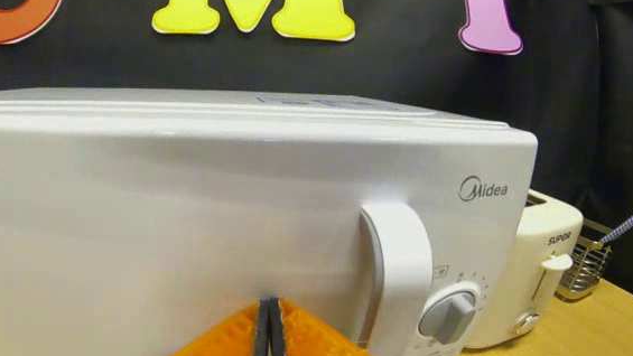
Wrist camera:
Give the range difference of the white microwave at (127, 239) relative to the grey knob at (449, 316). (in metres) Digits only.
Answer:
-0.042
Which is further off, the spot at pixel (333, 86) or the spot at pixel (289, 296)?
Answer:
spot at pixel (333, 86)
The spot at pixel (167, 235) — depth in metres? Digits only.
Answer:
0.122
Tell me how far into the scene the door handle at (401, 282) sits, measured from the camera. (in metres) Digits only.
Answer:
0.124
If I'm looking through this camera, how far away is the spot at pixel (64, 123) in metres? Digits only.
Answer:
0.101
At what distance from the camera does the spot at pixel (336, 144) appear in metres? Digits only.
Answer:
0.129
